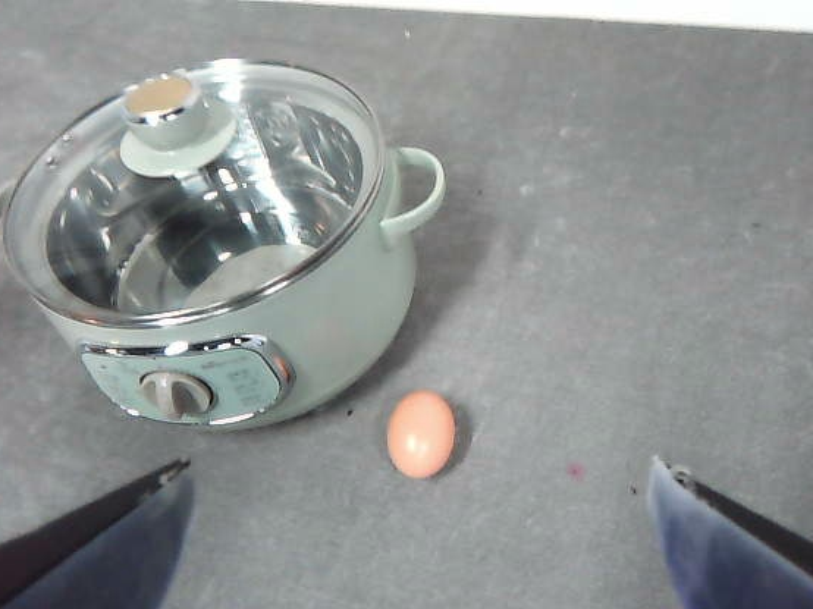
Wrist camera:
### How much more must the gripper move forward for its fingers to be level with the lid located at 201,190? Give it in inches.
15.4 in forward.

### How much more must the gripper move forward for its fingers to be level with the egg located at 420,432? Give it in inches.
9.7 in forward.

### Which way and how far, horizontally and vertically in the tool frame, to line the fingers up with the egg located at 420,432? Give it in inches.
Move 0.4 in left and 4.8 in down.

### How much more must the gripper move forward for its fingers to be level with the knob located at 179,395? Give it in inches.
9.0 in forward.

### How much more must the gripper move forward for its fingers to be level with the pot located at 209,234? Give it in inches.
15.8 in forward.

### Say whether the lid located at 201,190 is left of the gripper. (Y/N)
Y

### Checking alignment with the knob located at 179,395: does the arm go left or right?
Left, no doubt.

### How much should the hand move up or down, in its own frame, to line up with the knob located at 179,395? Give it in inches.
It's 3.5 in down.

